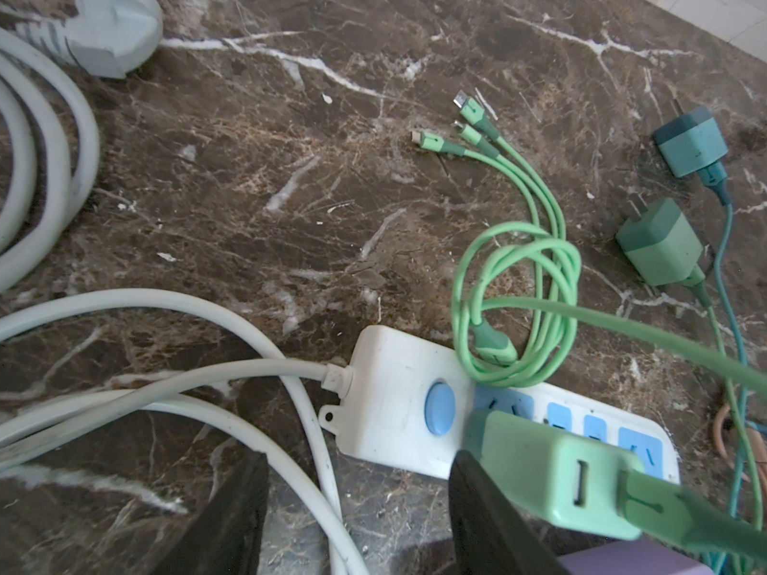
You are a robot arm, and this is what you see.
gripper lateral delta to the white power strip - Right 1.0 centimetres.
axial distance tip to the white power strip - 3.0 centimetres.
